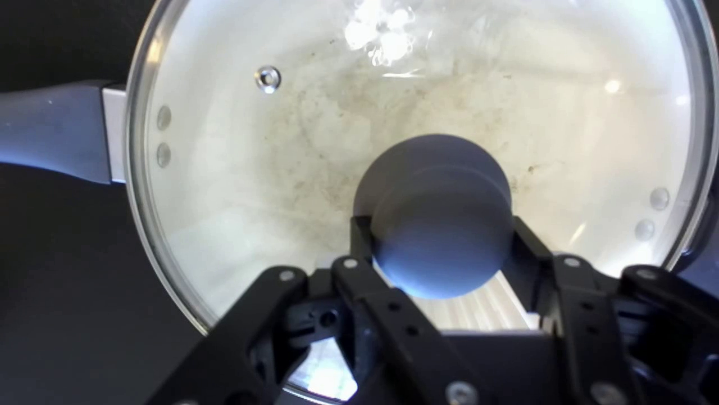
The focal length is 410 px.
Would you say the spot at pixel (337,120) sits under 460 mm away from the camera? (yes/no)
yes
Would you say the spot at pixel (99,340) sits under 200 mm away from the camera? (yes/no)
no
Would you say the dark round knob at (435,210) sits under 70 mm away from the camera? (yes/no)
no
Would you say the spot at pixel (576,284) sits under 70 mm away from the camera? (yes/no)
no
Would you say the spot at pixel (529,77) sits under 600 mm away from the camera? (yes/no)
yes
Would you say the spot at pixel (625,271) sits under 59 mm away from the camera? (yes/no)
no
